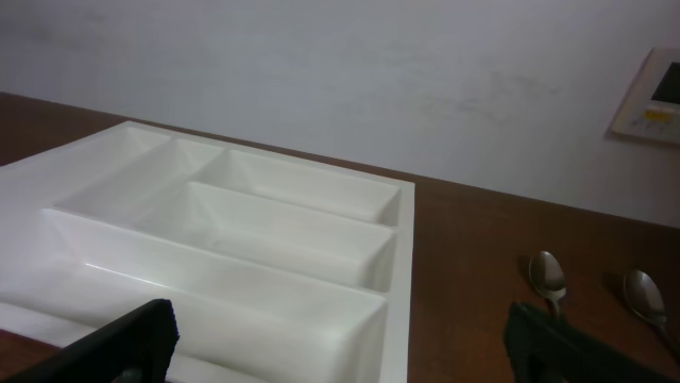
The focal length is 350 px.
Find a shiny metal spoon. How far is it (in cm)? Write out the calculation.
Pixel: (546, 276)
Opposite edges: (538, 292), (563, 275)
Span in the image = √((563 - 538)² + (292 - 275)²) = 30 px
True span ≈ 3.5 cm
Distance from the camera = focal length · true span / span in the image = 350 · 3.5 / 30 = 40.8 cm
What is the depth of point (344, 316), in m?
0.29
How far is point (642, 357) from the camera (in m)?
0.33
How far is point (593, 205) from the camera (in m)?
0.58
